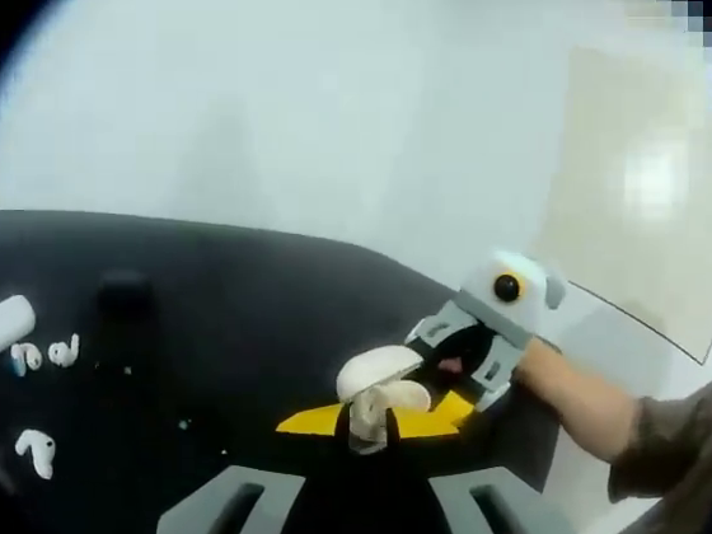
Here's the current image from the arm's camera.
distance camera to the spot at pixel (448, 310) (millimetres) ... 230
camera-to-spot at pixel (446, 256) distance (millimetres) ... 714
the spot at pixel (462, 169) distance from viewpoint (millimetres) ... 682
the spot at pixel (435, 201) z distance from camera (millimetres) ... 742
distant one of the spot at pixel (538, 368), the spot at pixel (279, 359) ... spot at pixel (538, 368)
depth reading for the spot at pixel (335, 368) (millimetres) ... 204
